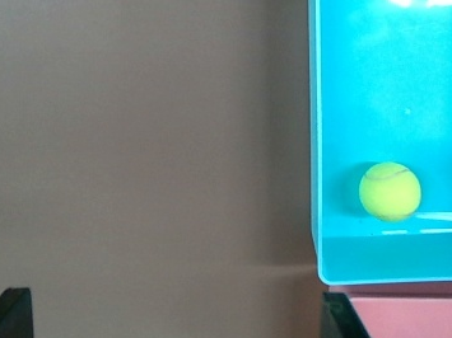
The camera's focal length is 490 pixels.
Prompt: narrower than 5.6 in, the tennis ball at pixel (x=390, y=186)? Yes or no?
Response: Yes.

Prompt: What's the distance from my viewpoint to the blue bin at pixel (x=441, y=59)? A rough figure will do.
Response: Around 55 cm.

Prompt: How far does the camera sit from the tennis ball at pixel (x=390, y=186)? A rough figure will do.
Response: Maybe 53 cm.

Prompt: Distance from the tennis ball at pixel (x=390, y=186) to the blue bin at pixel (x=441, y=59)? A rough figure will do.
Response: About 16 cm.

